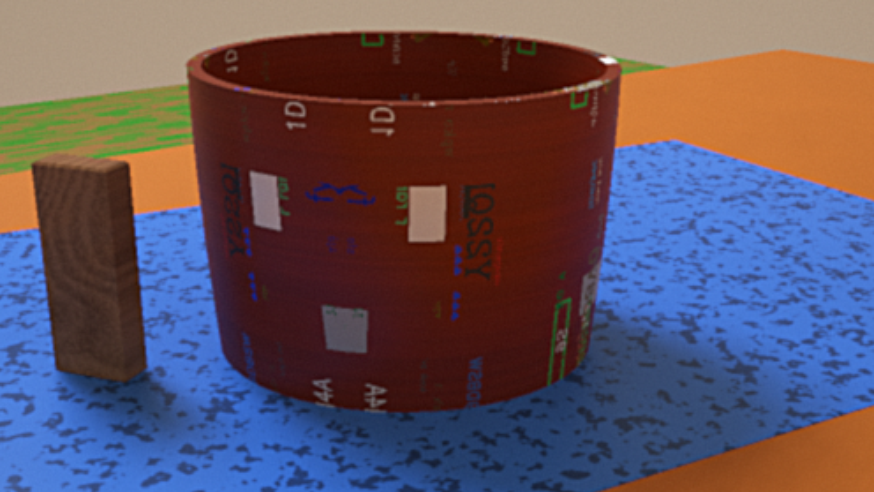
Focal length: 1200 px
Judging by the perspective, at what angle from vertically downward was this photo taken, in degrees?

72

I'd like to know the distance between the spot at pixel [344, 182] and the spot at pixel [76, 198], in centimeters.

8.2

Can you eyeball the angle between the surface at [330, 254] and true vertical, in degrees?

3

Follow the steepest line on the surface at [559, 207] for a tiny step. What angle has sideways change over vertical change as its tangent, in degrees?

3

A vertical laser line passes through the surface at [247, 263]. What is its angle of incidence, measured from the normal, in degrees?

86

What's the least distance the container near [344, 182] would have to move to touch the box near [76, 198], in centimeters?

1.9

